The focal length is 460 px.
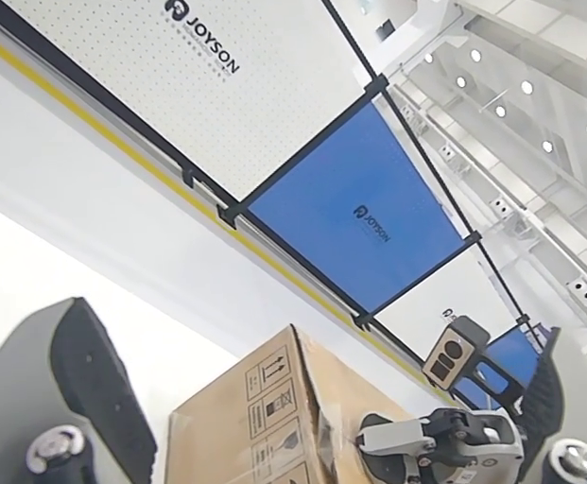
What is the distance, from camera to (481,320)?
3.845 m

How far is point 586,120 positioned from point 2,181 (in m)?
9.235

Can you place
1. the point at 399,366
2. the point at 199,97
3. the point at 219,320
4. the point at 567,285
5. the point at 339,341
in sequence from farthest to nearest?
the point at 567,285, the point at 399,366, the point at 339,341, the point at 199,97, the point at 219,320

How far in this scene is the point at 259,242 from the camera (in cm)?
286.7

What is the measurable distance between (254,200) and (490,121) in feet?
25.474

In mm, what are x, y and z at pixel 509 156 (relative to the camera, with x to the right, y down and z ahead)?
(4216, -1680, 8852)

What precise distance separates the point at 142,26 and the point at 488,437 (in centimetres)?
221.7

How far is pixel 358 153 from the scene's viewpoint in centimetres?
268.8

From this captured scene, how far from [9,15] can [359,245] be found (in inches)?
84.92

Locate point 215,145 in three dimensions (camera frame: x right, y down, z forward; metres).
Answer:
(-0.401, -0.496, 2.453)

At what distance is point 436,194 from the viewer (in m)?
2.982

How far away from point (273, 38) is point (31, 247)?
2.027 m

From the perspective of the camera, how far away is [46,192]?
1.563 meters

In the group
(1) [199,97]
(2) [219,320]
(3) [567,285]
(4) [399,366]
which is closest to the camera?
(2) [219,320]

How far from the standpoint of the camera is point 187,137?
7.874 feet

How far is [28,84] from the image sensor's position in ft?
6.308

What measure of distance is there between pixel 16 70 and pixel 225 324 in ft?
4.274

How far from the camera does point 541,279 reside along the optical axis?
7.659 meters

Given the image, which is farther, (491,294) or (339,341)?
(491,294)

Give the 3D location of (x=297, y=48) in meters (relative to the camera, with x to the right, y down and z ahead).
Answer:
(0.021, -0.912, 2.281)

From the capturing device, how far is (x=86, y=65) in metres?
2.118

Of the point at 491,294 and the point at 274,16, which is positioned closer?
the point at 274,16

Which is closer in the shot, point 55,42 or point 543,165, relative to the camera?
point 55,42
